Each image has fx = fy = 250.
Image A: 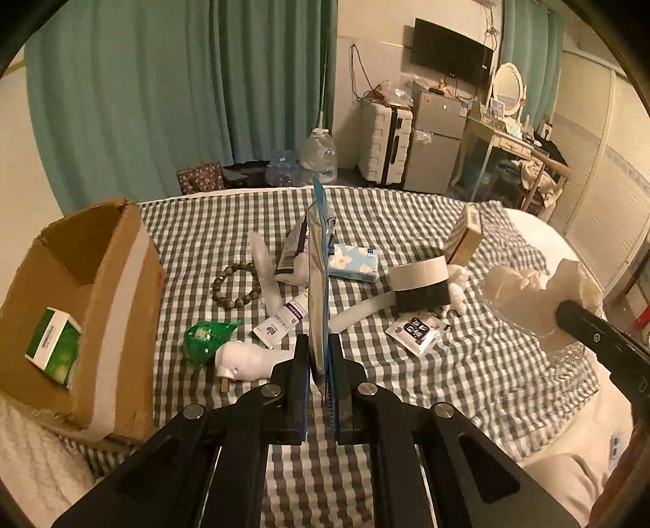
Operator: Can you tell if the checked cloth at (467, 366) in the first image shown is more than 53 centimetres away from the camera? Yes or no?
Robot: no
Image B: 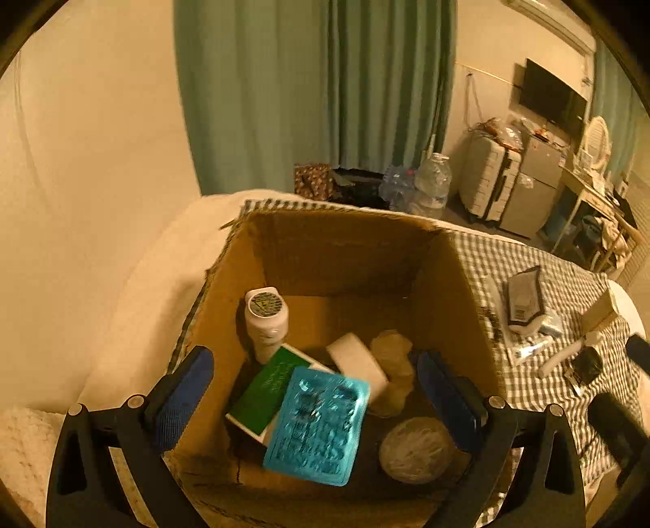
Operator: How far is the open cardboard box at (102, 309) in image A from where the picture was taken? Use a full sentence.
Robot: The open cardboard box at (102, 309) in image A appears at a camera distance of 16.0 centimetres.
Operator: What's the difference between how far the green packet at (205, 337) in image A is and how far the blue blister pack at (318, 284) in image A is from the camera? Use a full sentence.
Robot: Relative to the camera, the green packet at (205, 337) in image A is deeper than the blue blister pack at (318, 284) in image A by 15.2 centimetres.
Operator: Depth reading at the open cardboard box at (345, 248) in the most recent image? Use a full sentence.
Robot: The depth at the open cardboard box at (345, 248) in the most recent image is 27.4 centimetres.
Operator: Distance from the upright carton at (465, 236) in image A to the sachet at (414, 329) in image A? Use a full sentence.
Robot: The actual distance between the sachet at (414, 329) in image A and the upright carton at (465, 236) in image A is close to 14.6 centimetres.
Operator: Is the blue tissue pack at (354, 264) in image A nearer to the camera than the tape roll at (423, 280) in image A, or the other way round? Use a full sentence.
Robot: When the tape roll at (423, 280) in image A and the blue tissue pack at (354, 264) in image A are compared by distance to the camera, the closer is the tape roll.
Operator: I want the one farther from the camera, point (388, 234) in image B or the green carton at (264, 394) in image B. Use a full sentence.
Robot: Between point (388, 234) in image B and the green carton at (264, 394) in image B, the object deeper in the scene is point (388, 234) in image B.
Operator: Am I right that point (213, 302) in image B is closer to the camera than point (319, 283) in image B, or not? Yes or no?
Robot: yes
